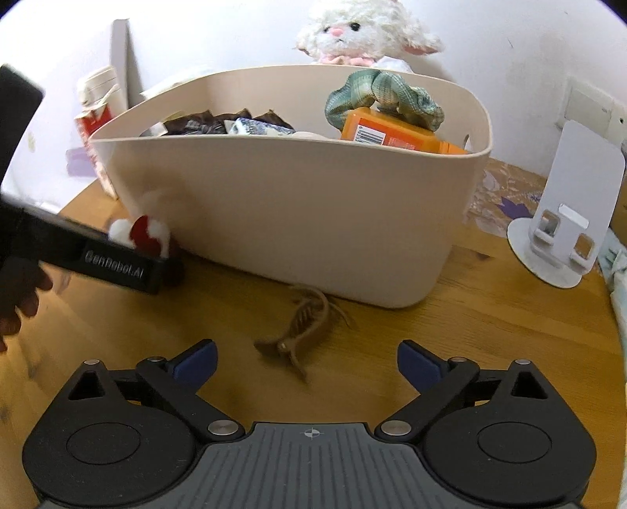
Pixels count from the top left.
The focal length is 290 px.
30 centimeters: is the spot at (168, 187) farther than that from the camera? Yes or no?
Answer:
No
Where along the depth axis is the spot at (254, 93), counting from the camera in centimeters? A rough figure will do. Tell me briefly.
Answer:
Somewhere near 28 centimeters.
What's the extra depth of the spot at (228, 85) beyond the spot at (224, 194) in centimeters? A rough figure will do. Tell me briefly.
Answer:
Roughly 14 centimeters farther from the camera.
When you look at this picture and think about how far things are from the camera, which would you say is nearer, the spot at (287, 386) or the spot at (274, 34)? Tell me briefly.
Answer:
That's the spot at (287, 386).
